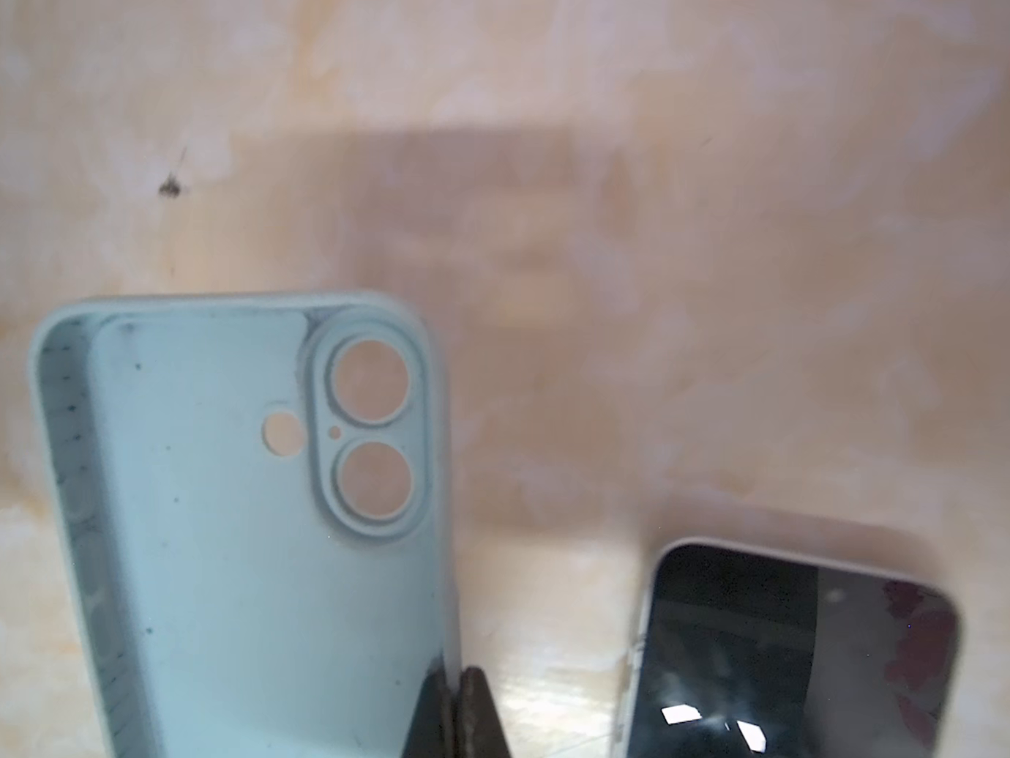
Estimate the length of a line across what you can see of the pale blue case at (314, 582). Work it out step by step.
Physical size ≈ 7.5 cm
Endpoints: (76, 596), (450, 575)
Apparent size = √((450 − 76)² + (596 − 575)²) = 375 px
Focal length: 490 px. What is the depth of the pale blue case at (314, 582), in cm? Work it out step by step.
Distance = focal length × physical size ÷ apparent size = 490 × 7.5 ÷ 375 = 9.8 cm
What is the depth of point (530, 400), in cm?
14.1
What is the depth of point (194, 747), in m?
0.109
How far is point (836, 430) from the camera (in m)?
0.127
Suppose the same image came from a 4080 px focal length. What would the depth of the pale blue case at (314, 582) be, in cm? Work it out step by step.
Distance = focal length × physical size ÷ apparent size = 4080 × 7.5 ÷ 375 = 81.6 cm
